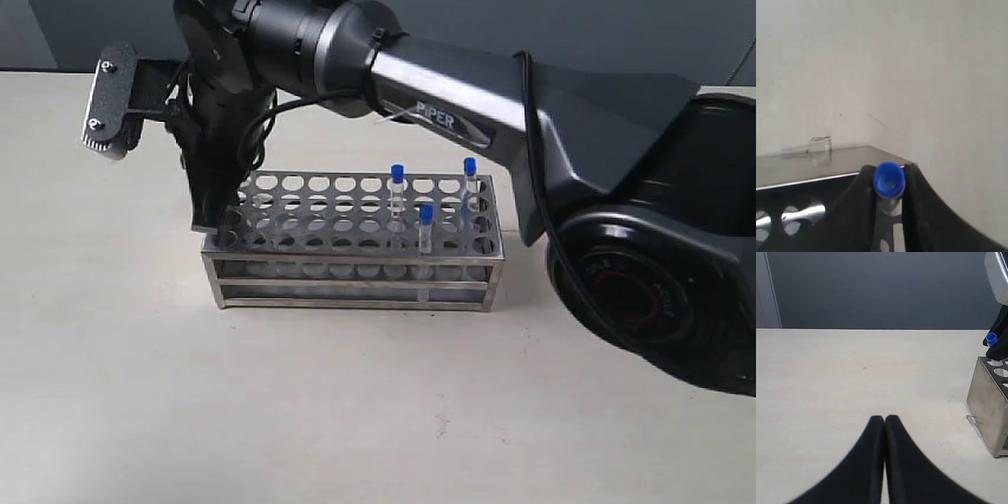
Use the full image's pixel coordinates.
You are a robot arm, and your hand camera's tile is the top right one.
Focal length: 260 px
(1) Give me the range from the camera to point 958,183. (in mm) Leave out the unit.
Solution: 276
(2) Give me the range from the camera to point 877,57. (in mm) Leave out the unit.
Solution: 236
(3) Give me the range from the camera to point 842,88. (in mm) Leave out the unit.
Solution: 225
